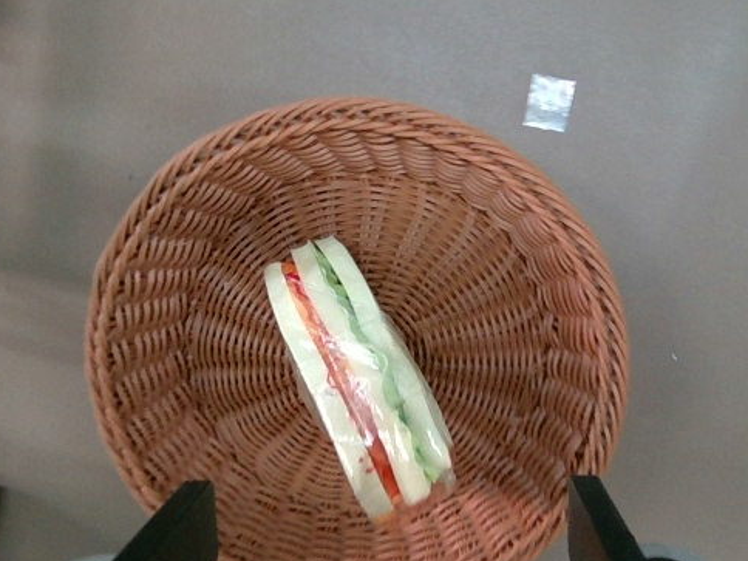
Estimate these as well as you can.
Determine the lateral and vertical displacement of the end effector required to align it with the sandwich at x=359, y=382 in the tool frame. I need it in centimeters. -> 2.2 cm left, then 2.1 cm down
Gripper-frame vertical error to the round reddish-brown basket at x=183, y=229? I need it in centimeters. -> 4.5 cm up
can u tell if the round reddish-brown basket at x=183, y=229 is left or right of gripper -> Left
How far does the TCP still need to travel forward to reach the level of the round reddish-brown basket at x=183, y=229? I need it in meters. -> 0.170 m
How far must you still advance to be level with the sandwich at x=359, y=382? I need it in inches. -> 4.5 in
